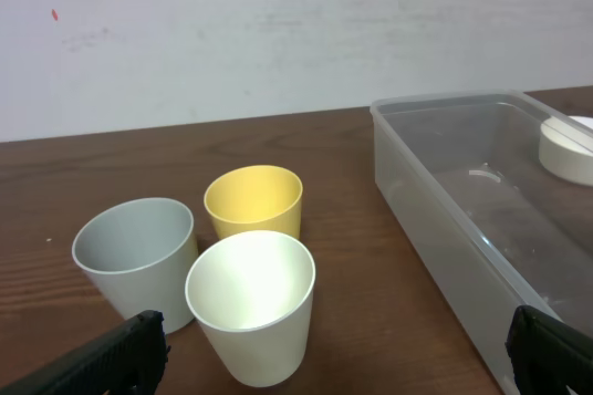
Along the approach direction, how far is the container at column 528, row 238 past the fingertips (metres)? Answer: 0.232 metres
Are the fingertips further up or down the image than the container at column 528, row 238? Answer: down
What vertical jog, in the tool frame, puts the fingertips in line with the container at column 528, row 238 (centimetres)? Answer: down by 11.9 centimetres
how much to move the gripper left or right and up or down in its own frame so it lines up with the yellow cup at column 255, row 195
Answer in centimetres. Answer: left by 6.6 centimetres / down by 6.3 centimetres
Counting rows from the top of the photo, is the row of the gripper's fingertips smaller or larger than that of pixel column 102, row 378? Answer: smaller
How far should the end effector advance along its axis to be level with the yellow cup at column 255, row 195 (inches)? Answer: 8.5 inches
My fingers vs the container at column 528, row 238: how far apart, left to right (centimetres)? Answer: right by 19.8 centimetres
